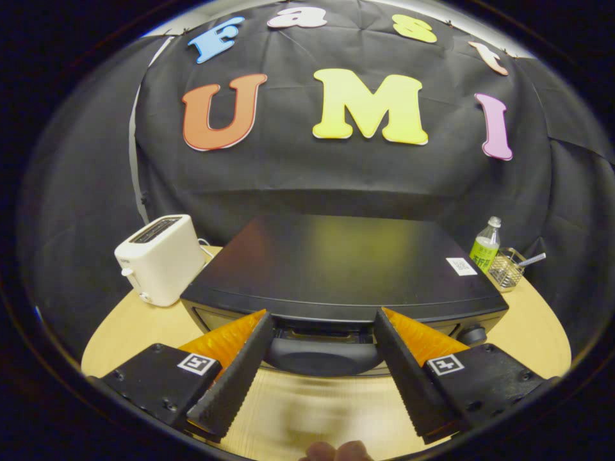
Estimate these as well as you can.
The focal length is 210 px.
Say the depth of the spot at pixel 206,244. Give it in inches. Number only. 24.5
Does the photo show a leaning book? no
Locate a bottle with one point. If something is missing from the image, reply not visible. 486,245
